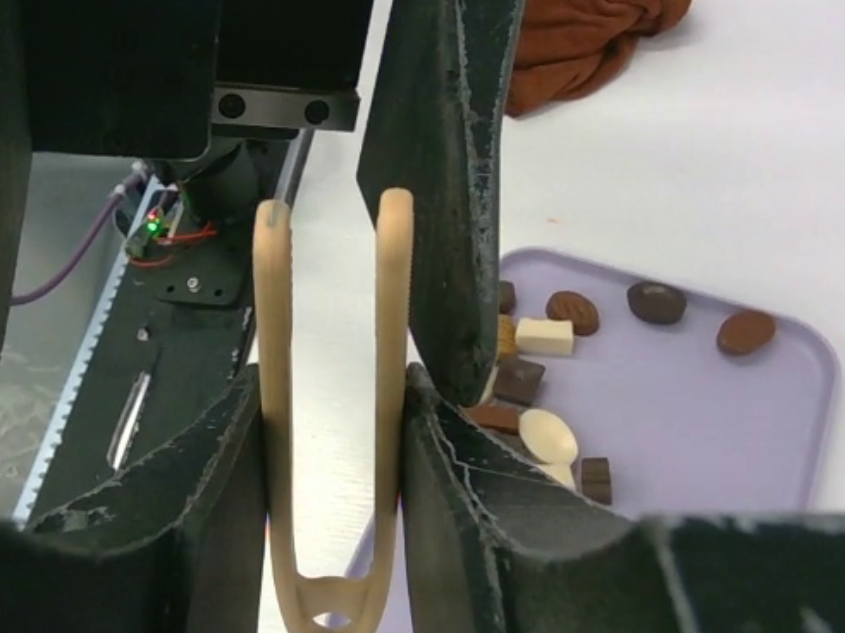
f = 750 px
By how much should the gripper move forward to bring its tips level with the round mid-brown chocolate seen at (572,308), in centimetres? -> 21.7
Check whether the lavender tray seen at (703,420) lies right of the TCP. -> Yes.
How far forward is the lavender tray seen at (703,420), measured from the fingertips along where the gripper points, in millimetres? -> 140
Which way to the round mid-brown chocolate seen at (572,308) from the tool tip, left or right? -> right
